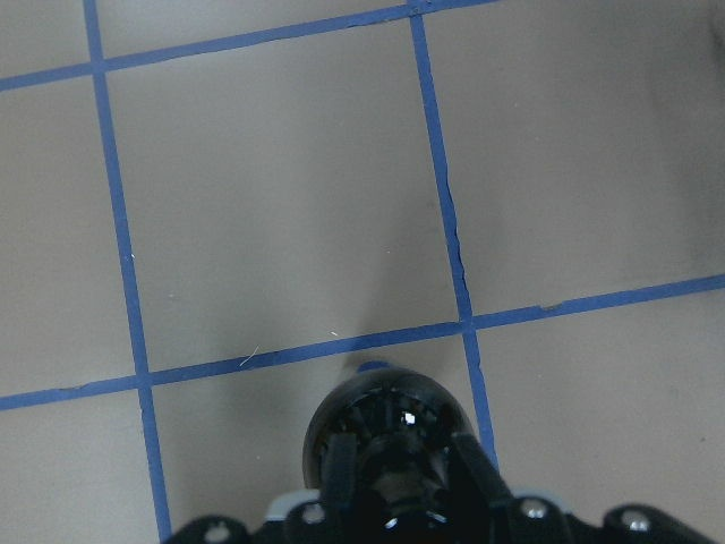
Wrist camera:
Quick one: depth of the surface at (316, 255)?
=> about 38.7 centimetres
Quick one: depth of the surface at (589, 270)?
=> about 38.1 centimetres
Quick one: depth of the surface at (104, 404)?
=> about 38.6 centimetres
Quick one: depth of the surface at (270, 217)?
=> about 38.9 centimetres
